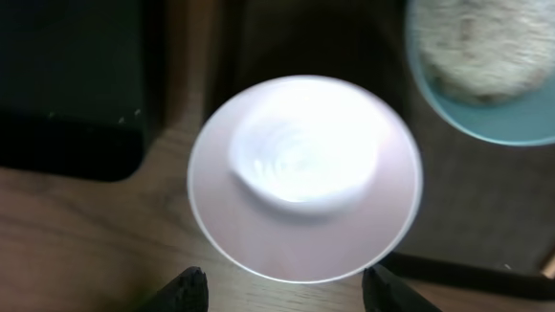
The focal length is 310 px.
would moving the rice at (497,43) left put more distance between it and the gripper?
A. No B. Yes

A

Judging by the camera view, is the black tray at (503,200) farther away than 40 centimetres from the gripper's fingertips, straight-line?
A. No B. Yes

A

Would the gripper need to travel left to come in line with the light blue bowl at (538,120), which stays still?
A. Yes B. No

B

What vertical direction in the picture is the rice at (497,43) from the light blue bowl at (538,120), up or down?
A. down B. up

B

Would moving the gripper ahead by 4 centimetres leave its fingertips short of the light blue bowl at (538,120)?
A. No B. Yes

B

